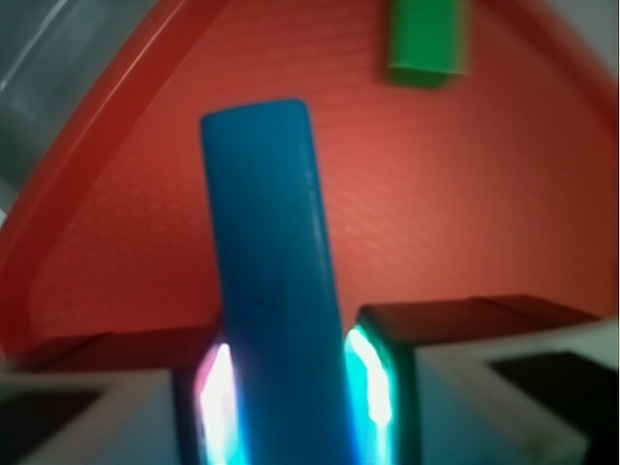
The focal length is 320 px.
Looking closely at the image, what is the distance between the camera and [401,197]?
0.455 ft

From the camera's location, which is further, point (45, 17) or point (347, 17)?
point (45, 17)

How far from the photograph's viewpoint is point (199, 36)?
5.30 inches

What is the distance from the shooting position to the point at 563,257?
14.1cm

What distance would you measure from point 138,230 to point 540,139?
187 millimetres

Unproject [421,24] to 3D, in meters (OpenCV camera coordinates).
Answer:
(0.052, -0.087, 0.125)

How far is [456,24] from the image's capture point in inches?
4.90

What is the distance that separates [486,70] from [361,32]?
60 millimetres

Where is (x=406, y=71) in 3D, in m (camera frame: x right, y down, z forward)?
(0.046, -0.068, 0.128)

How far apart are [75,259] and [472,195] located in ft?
0.589

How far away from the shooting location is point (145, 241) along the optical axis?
0.137 m

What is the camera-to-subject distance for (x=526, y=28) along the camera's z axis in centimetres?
13.7

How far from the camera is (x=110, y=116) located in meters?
0.125

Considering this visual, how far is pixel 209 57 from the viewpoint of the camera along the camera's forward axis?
13.6cm

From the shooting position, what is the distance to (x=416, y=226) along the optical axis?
0.456ft

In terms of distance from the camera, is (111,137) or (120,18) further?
(120,18)

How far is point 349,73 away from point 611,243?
15.3cm

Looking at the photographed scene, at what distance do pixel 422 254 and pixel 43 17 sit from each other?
26.8 cm

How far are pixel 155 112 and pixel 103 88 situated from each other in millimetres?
22

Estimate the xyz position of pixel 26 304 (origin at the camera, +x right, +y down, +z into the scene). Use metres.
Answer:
(-0.123, 0.031, 0.137)

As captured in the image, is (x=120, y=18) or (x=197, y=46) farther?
(x=120, y=18)
